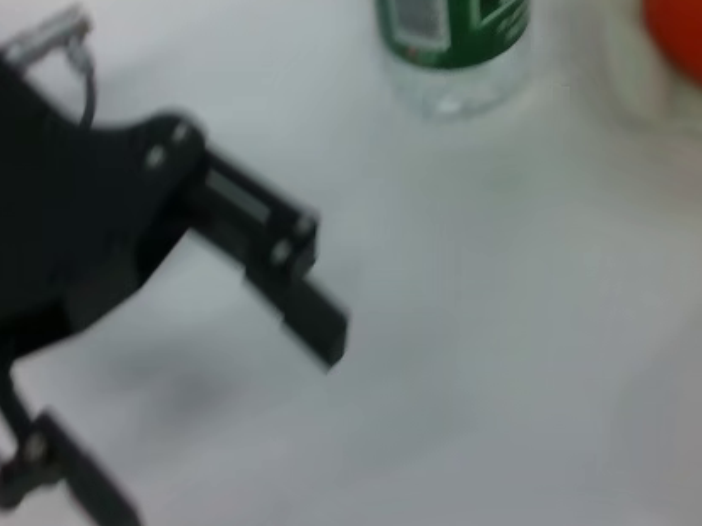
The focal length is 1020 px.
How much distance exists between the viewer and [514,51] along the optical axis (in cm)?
37.6

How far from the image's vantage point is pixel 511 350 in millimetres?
345

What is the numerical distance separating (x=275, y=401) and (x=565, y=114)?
0.156m

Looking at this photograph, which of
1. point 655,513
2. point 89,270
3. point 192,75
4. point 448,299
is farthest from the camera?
point 192,75

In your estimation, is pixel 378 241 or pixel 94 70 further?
pixel 94 70

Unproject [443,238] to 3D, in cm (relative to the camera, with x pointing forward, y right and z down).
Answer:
(37.1, 3.4, -0.9)

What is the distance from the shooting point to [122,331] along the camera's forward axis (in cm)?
37.1

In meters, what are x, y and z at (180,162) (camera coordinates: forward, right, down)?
(0.256, -0.042, -0.025)

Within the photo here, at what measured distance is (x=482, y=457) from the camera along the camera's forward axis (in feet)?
1.075

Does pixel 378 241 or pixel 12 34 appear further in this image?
pixel 12 34

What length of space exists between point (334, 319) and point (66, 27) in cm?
17.7

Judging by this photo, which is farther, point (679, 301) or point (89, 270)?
point (679, 301)

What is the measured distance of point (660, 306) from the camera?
1.132ft

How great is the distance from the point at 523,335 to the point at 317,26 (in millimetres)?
168

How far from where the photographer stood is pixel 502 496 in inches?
12.61

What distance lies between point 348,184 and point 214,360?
84 mm

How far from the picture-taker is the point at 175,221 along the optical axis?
0.869ft

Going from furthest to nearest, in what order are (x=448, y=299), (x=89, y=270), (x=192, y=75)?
(x=192, y=75)
(x=448, y=299)
(x=89, y=270)

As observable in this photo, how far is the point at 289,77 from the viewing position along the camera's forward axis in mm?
421

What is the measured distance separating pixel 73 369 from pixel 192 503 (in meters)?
0.069

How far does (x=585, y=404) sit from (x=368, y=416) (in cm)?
7.0

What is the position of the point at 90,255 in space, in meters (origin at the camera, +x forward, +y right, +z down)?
(0.243, -0.061, -0.002)

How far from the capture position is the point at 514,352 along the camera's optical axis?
1.129ft
